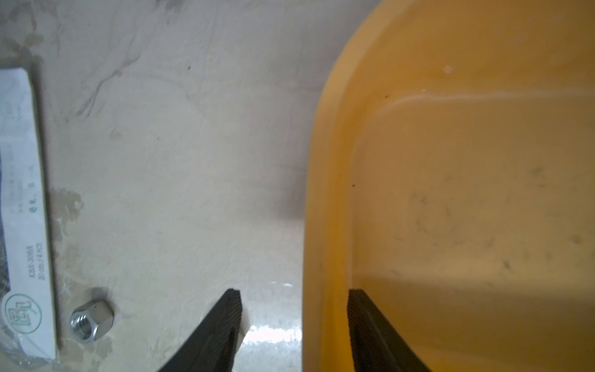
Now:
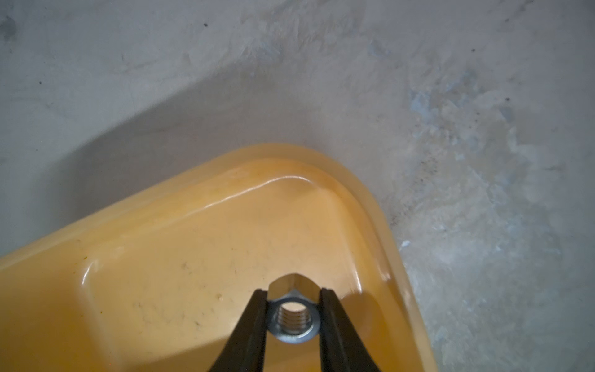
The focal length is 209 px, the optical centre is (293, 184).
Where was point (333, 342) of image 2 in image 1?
on the gripper
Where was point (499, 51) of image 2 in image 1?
out of view
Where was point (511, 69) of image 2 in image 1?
out of view
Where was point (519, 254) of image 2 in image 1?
out of view
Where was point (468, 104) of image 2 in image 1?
out of view
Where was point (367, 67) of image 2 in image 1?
out of view
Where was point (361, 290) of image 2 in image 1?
out of view
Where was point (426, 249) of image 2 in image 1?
out of view
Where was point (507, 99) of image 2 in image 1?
out of view
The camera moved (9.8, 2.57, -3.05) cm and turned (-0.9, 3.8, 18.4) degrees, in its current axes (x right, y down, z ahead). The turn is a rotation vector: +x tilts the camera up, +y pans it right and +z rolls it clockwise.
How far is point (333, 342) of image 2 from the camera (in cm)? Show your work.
Same point in image 1: it moves with the camera, so can't triangulate
Depth by eye ≈ 6.8 cm
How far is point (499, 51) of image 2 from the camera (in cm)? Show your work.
Same point in image 1: out of view, so can't triangulate
Depth by eye ≈ 13.1 cm
